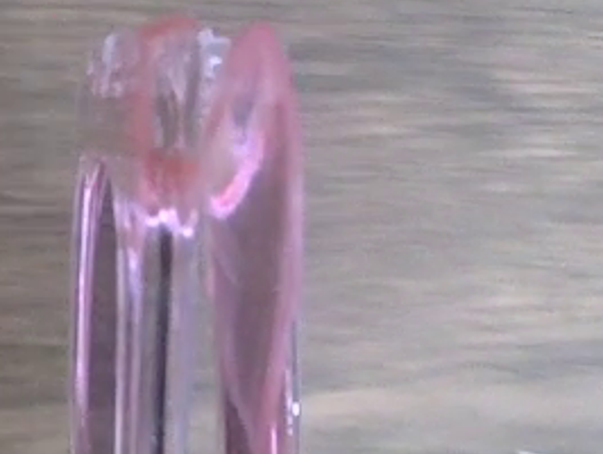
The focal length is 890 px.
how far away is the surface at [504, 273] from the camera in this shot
15.4cm
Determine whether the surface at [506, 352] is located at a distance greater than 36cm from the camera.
no
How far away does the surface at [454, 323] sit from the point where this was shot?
15.0cm
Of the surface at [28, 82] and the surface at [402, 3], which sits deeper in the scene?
the surface at [402, 3]
